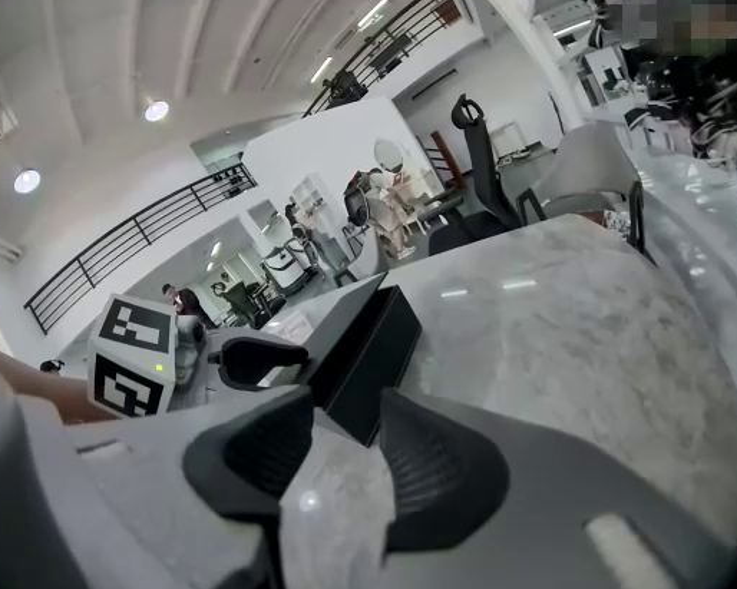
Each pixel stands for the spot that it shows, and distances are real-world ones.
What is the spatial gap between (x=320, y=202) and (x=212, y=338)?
4440mm

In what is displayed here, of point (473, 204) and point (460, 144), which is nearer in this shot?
point (473, 204)

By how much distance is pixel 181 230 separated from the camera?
370.6cm

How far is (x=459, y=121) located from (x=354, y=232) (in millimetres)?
3449

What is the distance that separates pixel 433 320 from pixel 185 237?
5583 mm

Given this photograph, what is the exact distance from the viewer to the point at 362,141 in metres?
3.10

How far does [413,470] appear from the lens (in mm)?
77

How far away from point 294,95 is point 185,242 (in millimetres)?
6414

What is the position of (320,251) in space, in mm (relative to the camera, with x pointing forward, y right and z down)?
(4474, -1025, -924)

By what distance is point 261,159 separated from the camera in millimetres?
4158

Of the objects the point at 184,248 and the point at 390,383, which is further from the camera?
the point at 184,248

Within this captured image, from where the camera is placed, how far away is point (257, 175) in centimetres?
453.9

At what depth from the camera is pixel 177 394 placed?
12.7cm

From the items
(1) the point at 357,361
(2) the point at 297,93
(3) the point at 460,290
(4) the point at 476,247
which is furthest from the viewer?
(2) the point at 297,93

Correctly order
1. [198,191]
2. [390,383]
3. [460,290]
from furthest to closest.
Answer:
[198,191] → [460,290] → [390,383]

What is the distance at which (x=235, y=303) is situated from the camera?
263.2cm

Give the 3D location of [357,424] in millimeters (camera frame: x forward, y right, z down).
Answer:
(224, -10, 147)

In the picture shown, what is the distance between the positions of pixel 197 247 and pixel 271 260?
2.06m

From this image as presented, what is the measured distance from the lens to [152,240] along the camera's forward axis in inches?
131.97

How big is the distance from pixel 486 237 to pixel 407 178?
8.193 feet

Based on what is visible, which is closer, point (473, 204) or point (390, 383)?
point (390, 383)

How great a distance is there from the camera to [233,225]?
190.45 inches

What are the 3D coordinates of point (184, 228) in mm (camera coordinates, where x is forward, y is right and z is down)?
(3746, -4167, -1472)
